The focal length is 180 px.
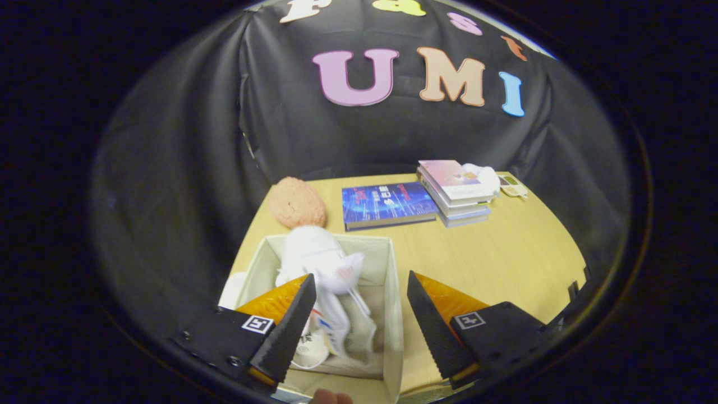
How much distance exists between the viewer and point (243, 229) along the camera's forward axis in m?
0.69

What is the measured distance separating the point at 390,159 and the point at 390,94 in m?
0.32

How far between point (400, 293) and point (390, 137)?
0.65 metres

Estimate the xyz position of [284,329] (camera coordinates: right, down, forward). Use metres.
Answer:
(-0.040, 0.070, 0.067)

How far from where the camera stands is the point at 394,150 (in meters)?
0.74

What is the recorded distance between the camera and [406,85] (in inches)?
21.43

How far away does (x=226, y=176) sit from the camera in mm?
568

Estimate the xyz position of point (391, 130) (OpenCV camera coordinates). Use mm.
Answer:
(115, -366, 682)

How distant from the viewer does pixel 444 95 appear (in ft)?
1.85

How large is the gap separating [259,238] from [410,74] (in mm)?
840

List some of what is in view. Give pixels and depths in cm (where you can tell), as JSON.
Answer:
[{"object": "white shoe", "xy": [325, 264]}, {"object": "beige fabric storage box", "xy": [392, 292]}, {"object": "blue book", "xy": [387, 205], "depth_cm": 49.8}]

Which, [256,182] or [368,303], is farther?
[256,182]

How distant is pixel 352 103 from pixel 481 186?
1.857ft

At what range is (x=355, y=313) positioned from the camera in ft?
0.94

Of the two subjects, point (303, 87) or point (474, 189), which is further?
point (303, 87)

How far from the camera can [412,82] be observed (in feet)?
1.75

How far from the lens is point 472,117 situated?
24.77 inches

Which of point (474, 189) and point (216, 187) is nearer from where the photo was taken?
point (474, 189)
